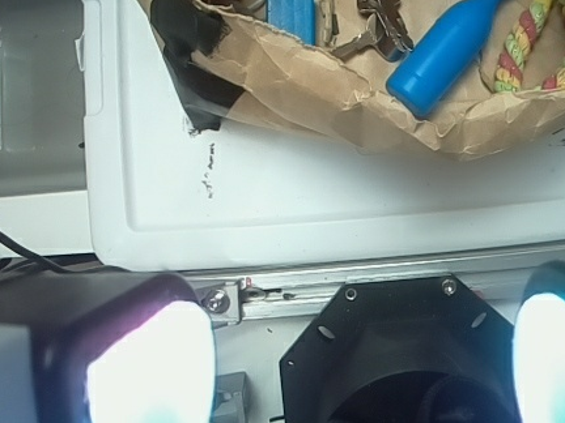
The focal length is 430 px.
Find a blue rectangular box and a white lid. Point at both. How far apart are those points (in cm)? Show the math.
Blue rectangular box: pixel (292, 8), depth ≈ 26.4 cm
White lid: pixel (381, 189), depth ≈ 28.1 cm
Difference in the image plane ≈ 12.6 cm
Depth difference = 28.1 - 26.4 = 1.7 cm
Straight-line distance = √(difference in the image plane² + depth difference²) = √(12.6² + 1.7²) = 12.7 cm
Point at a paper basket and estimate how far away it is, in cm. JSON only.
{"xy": [343, 98], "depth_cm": 16.2}
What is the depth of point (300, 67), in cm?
16.1
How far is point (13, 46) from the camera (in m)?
0.356
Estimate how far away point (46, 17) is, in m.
0.353
